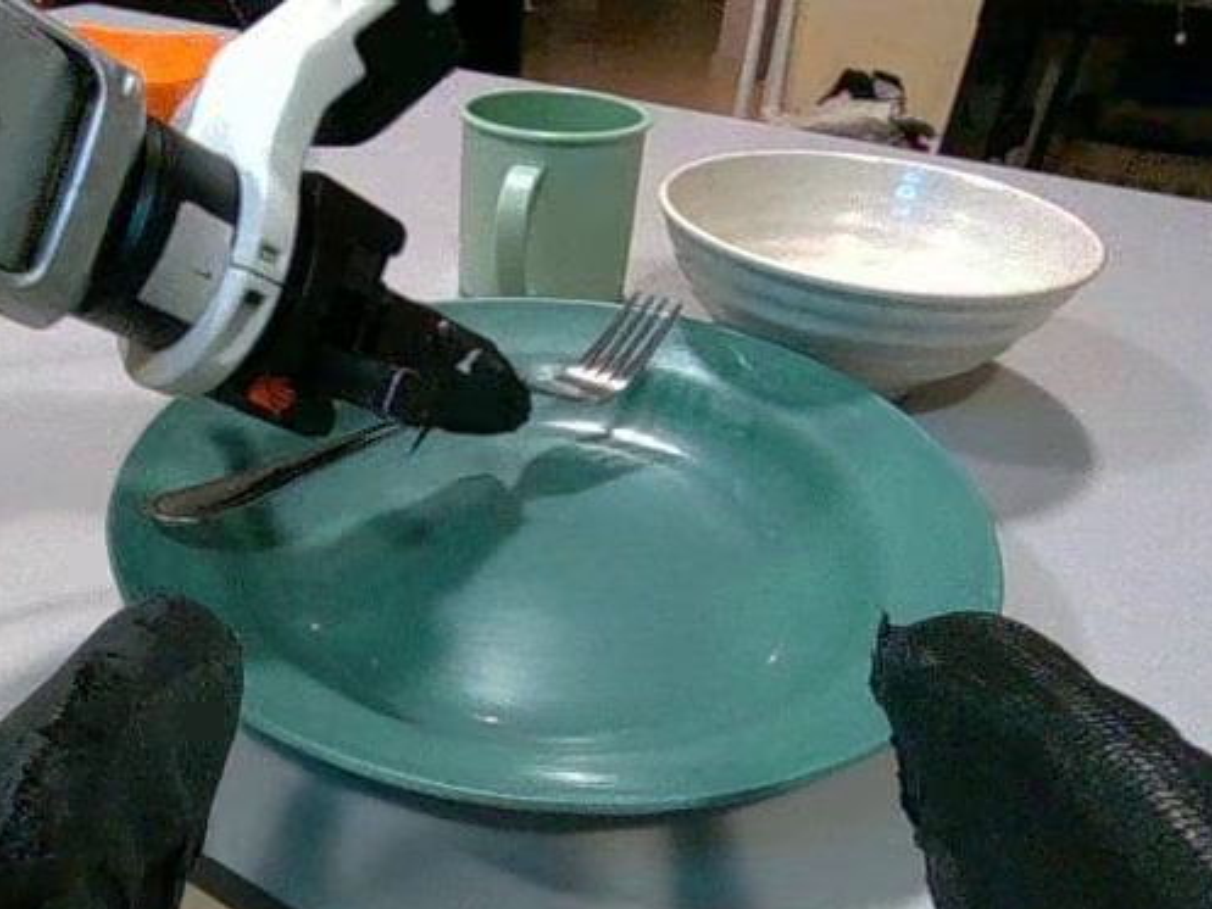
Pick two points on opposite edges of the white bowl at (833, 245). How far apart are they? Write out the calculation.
Physical size ≈ 14.0 cm
Opposite edges: (666, 181), (1037, 324)
Apparent size = sqrt((1037 - 666)^2 + (324 - 181)^2) = 398 px
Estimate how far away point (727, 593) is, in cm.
26.6
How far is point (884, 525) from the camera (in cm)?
27.1
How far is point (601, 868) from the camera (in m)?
0.209
